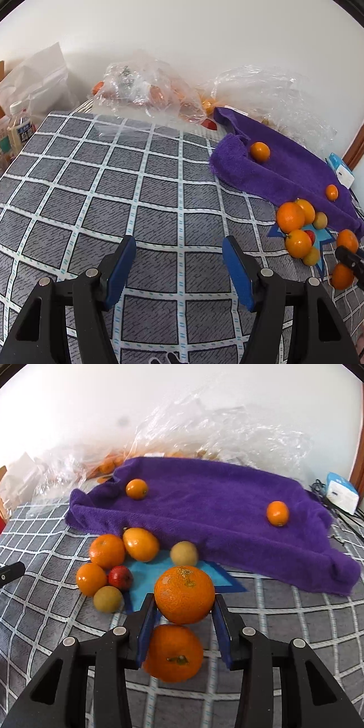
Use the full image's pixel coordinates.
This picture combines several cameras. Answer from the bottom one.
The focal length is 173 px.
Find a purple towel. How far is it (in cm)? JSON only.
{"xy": [209, 503], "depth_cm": 24.2}
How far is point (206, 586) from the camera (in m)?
0.105
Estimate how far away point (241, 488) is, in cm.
28.0
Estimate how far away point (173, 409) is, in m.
0.291
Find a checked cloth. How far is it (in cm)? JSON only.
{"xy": [278, 632], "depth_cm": 12.2}
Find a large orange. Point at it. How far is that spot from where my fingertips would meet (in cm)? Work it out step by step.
Where the fingertips would meet: at (185, 602), depth ≈ 12.9 cm
Large orange: at (184, 593), depth ≈ 10.0 cm
Ahead = object depth - fingertip depth = 10.0 - 12.9 = -2.9 cm
Right of the fingertips ≈ -0.1 cm
Down from the fingertips ≈ -1.4 cm
Distance = √(ahead² + right² + down²) = √((-2.9)² + (-0.1)² + (-1.4)²) = 3.2 cm
